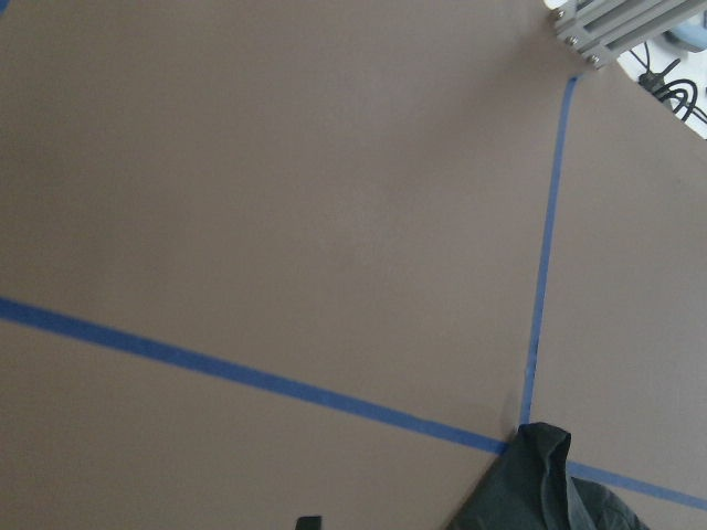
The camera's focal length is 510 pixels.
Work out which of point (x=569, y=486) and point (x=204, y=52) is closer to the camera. point (x=204, y=52)
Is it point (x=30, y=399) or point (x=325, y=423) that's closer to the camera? point (x=30, y=399)
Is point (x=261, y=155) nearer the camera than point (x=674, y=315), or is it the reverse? point (x=261, y=155)
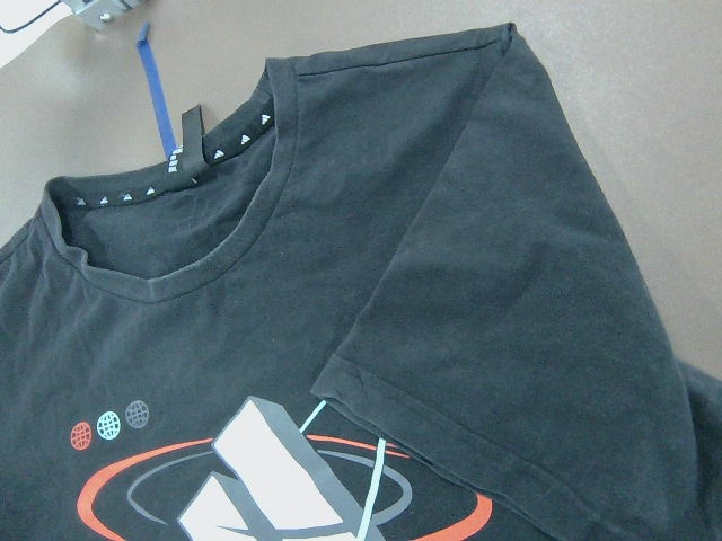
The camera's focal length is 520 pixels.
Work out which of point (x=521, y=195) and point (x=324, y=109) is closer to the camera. point (x=521, y=195)
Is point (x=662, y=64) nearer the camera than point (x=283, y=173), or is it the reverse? point (x=662, y=64)
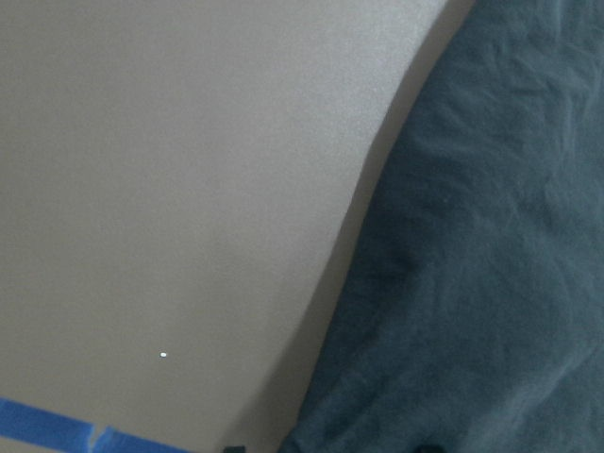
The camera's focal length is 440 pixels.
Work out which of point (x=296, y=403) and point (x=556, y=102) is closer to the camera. point (x=296, y=403)
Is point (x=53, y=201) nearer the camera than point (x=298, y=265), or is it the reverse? point (x=53, y=201)
